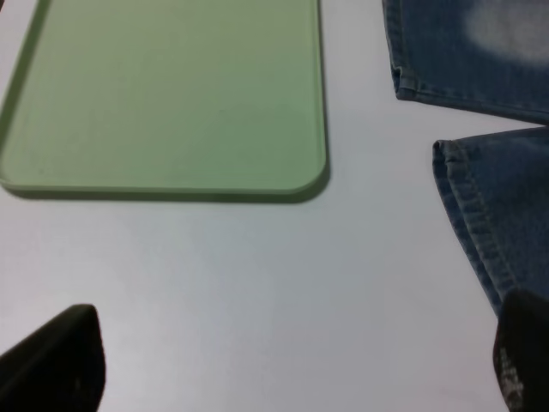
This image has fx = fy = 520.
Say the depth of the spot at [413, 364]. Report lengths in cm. 31.1 cm
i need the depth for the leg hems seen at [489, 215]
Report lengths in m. 0.364 m
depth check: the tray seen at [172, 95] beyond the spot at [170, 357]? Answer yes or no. yes
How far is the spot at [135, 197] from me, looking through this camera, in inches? 14.5 in
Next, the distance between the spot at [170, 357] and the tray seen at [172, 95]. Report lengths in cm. 20.4 cm
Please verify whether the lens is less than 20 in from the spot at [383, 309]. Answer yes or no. yes
